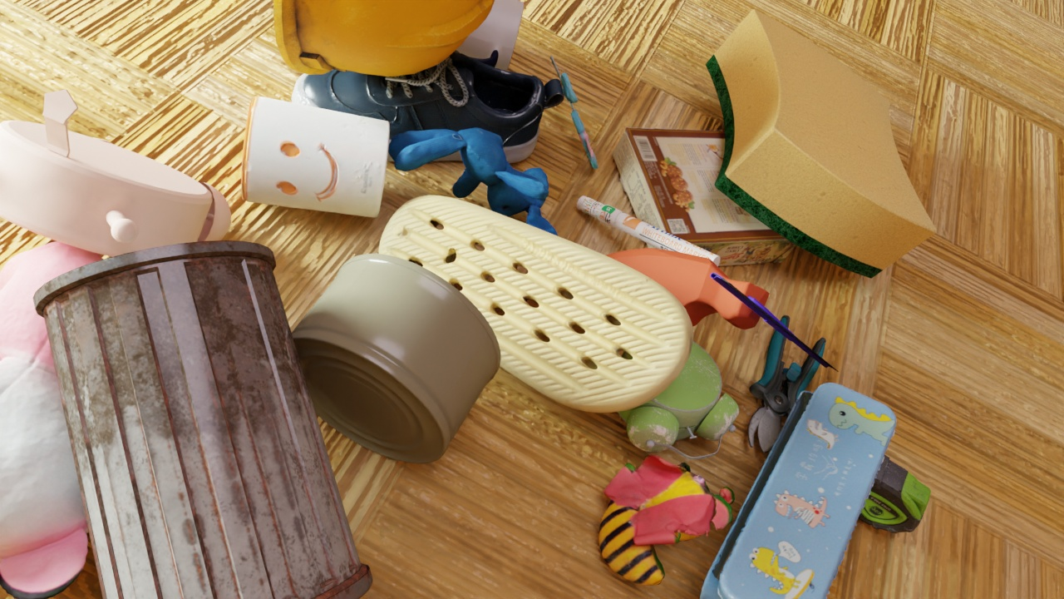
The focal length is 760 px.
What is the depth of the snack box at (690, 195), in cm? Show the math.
Edges: (624, 131), (792, 247)
Physical span across the view ≈ 19.9 cm
Span in pixels = √((792 − 624)² + (247 − 131)²) = 204 px
Distance = focal length × physical span / span in pixels = 760 × 19.9 / 204 = 74.1 cm
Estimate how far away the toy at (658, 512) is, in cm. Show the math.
Edges: (602, 518), (732, 518)
Physical span across the view ≈ 9.2 cm
Span in pixels = 732 − 602 = 130 px
Distance = focal length × physical span / span in pixels = 760 × 9.2 / 130 = 53.8 cm
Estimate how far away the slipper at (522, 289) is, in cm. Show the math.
Edges: (383, 228), (678, 375)
Physical span across the view ≈ 25.7 cm
Span in pixels = √((678 − 383)² + (375 − 228)²) = 330 px
Distance = focal length × physical span / span in pixels = 760 × 25.7 / 330 = 59.2 cm
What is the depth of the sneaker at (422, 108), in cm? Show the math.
Edges: (299, 77), (539, 132)
Physical span across the view ≈ 22.0 cm
Span in pixels = √((539 − 299)² + (132 − 77)²) = 246 px
Distance = focal length × physical span / span in pixels = 760 × 22.0 / 246 = 68.0 cm
